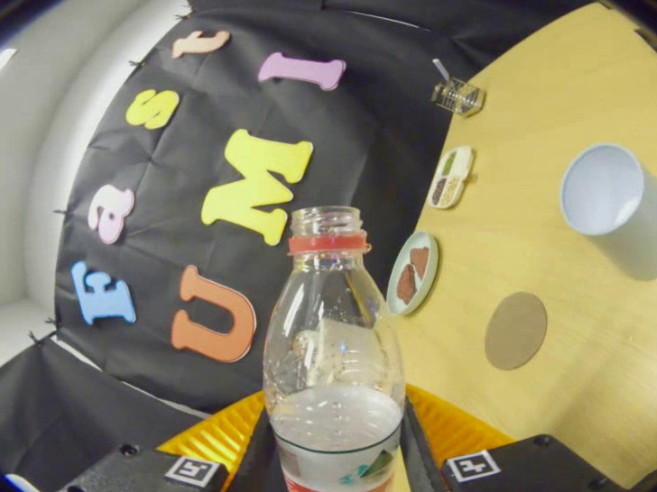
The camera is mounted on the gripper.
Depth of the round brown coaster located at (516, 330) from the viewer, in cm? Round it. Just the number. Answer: 27
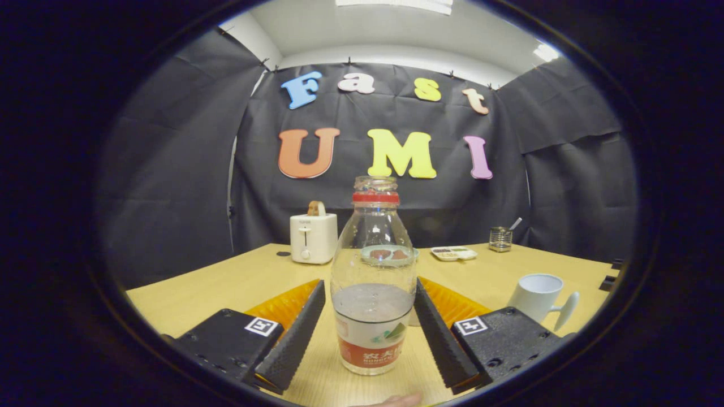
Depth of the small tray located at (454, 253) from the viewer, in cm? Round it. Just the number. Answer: 58
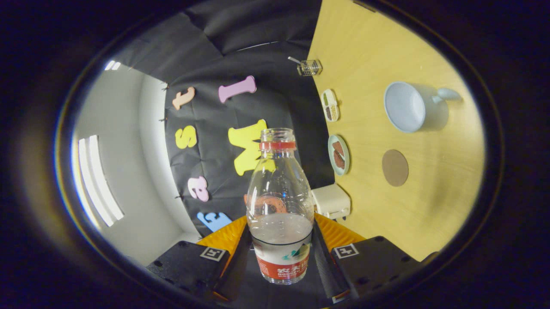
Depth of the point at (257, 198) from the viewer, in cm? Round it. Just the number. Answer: 10
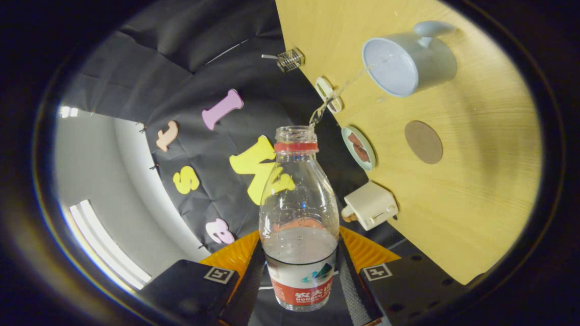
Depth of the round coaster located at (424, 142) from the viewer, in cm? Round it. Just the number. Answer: 24
